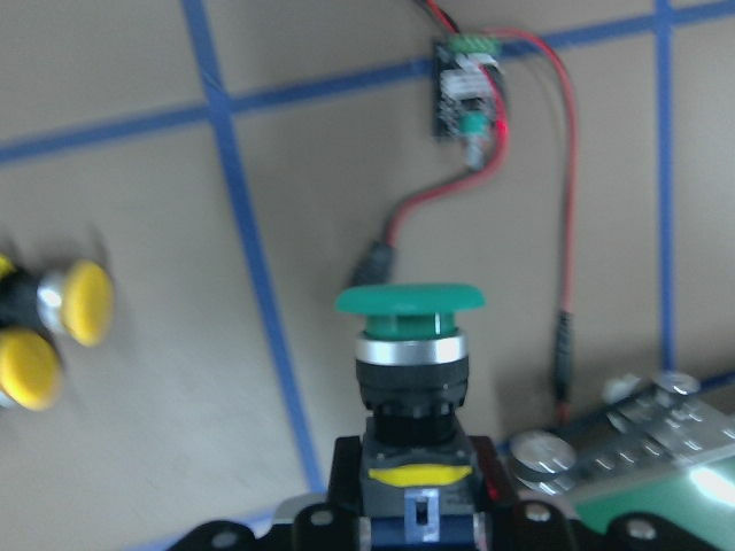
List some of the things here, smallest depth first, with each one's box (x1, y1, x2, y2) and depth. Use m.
yellow push button: [0, 328, 62, 411]; 0.273 m
yellow push button: [61, 261, 114, 347]; 0.278 m
small circuit board: [433, 34, 501, 139]; 0.291 m
green board: [575, 458, 735, 551]; 0.319 m

